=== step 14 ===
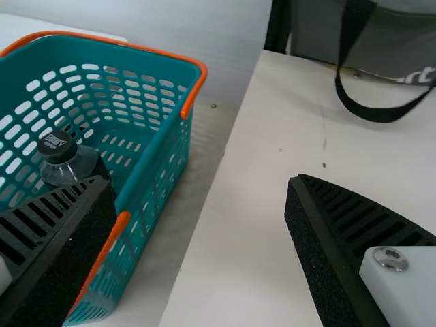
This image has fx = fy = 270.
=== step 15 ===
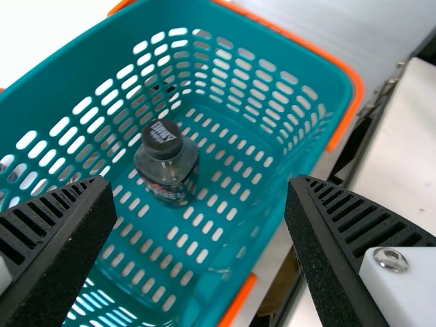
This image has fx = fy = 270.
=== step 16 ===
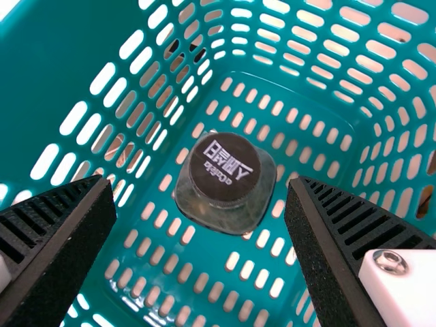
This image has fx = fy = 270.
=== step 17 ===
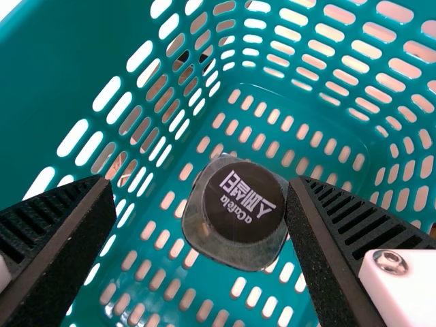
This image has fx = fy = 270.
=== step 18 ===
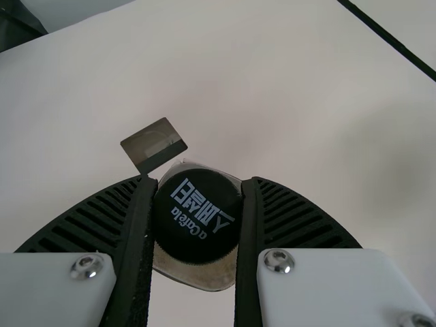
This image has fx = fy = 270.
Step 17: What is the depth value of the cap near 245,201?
125 millimetres from the camera.

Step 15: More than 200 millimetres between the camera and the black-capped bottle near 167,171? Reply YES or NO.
YES.

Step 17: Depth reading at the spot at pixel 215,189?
It's about 127 millimetres away.

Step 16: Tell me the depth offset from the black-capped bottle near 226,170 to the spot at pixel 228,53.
The spot at pixel 228,53 sits 175 millimetres further back.

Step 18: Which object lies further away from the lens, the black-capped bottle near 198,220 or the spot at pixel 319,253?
Farther: the black-capped bottle near 198,220

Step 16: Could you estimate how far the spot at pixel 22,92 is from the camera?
That's 143 millimetres.

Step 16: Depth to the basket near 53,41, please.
Estimated at 147 millimetres.

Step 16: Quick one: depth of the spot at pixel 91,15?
It's roughly 159 millimetres from the lens.

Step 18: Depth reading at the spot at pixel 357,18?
418 millimetres from the camera.

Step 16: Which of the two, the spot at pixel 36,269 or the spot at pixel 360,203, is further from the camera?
The more distant is the spot at pixel 360,203.

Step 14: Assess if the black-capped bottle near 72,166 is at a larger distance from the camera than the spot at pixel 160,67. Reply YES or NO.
NO.

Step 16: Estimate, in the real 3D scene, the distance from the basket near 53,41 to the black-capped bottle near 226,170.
I get 120 millimetres.

